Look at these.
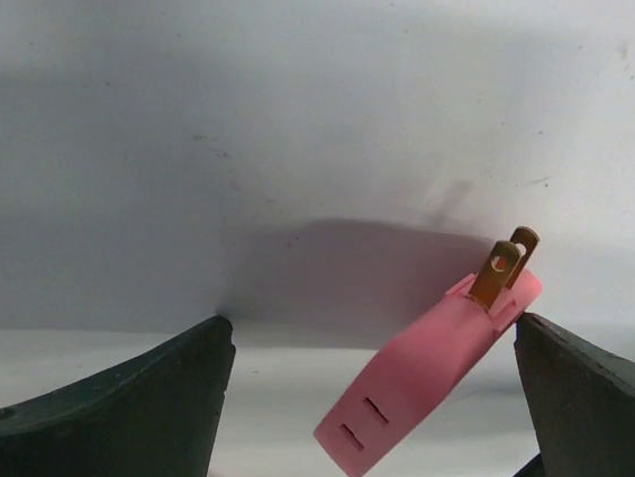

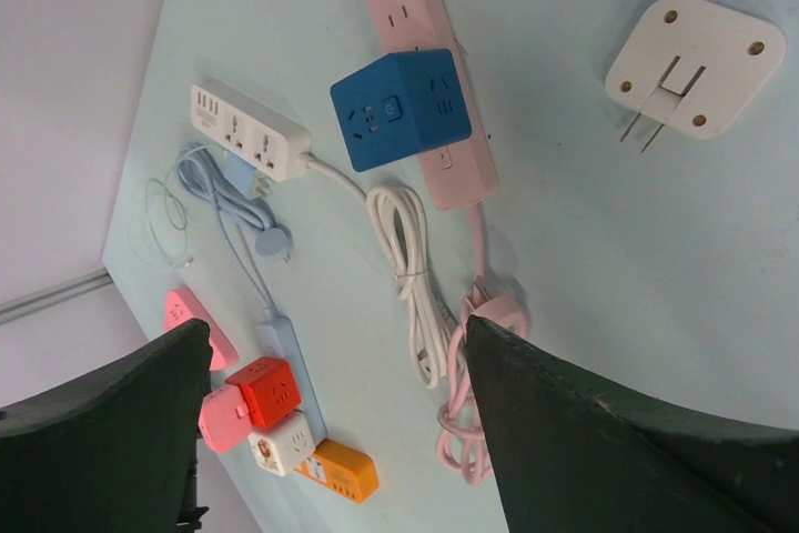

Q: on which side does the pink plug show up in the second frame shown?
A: left
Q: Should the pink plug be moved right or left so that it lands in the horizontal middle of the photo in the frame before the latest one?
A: left
